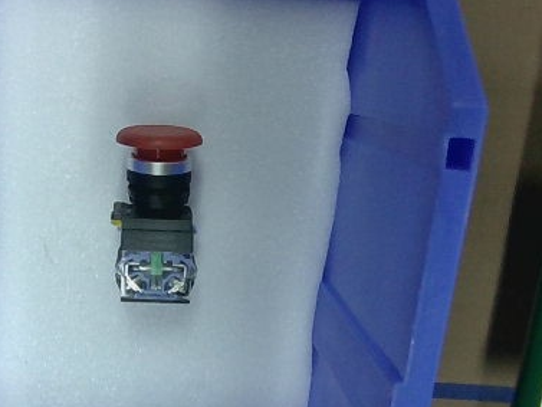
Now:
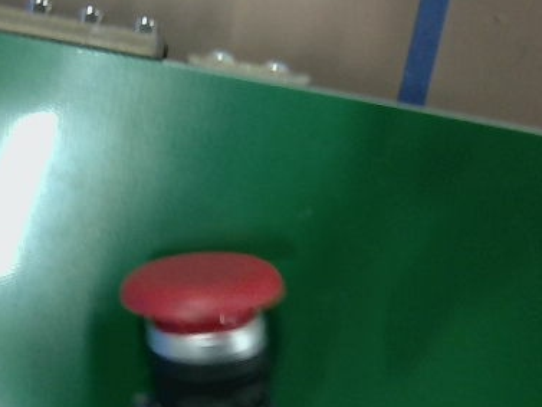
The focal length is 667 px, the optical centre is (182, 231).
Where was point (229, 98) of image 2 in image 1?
out of view
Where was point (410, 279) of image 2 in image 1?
out of view
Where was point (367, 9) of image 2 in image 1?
out of view
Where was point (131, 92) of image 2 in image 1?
out of view
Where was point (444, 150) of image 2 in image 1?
out of view
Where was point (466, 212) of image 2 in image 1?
out of view
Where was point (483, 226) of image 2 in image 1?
out of view
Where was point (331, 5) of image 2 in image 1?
out of view
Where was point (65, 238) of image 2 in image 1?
out of view
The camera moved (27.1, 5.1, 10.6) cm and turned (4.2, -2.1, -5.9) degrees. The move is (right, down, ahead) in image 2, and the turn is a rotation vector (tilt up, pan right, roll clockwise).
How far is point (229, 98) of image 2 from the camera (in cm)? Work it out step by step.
Match in image 1: out of view, so can't triangulate
Depth ~ 17.4 cm
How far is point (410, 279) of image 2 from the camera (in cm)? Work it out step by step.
Match in image 1: out of view, so can't triangulate
Depth ~ 18.0 cm
